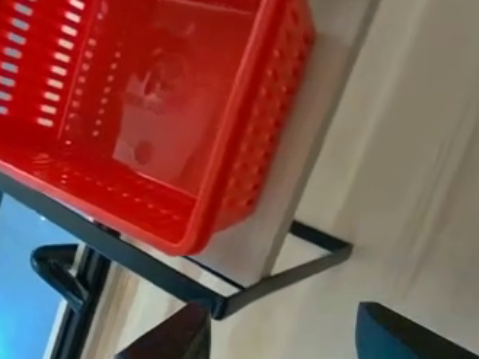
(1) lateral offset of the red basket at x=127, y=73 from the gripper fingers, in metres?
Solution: left by 0.074 metres
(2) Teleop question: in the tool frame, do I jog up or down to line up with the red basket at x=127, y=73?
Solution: up
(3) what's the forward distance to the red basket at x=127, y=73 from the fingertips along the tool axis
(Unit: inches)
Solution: 6.4 inches
